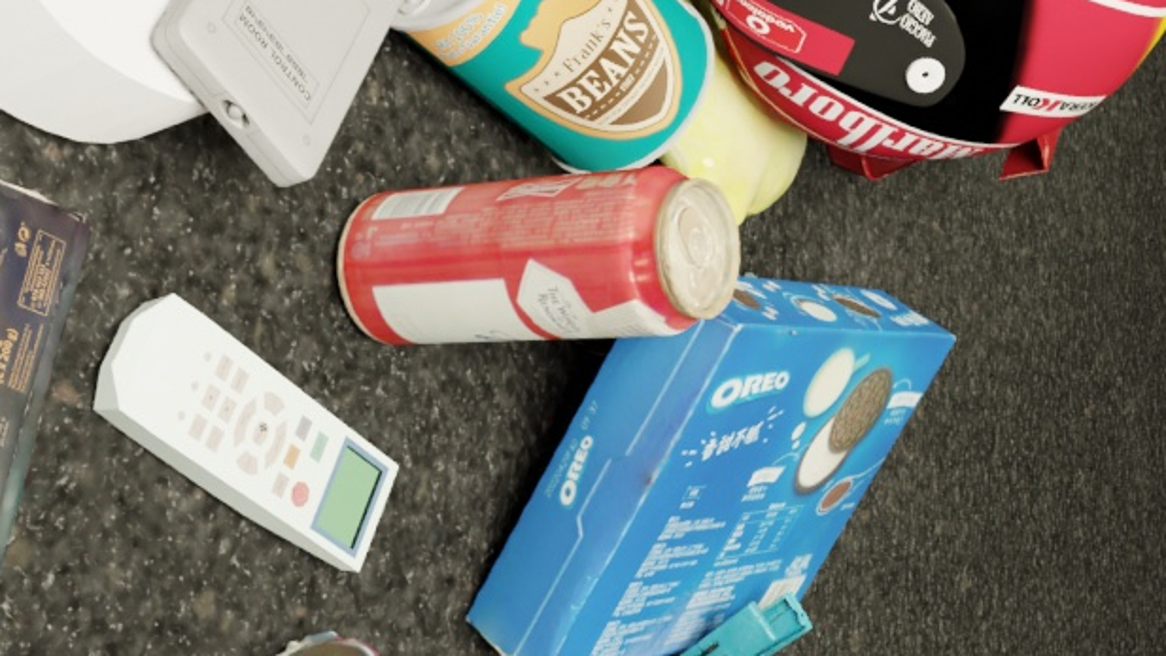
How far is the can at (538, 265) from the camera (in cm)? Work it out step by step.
Endpoints: (335, 268), (740, 248)
Physical size ≈ 16.7 cm
Size in pixels = √((740 − 335)² + (268 − 248)²) = 405 px
Focal length ≈ 1730 px
Distance from the camera = focal length × physical size / size in pixels = 1730 × 16.7 / 405 = 71.3 cm
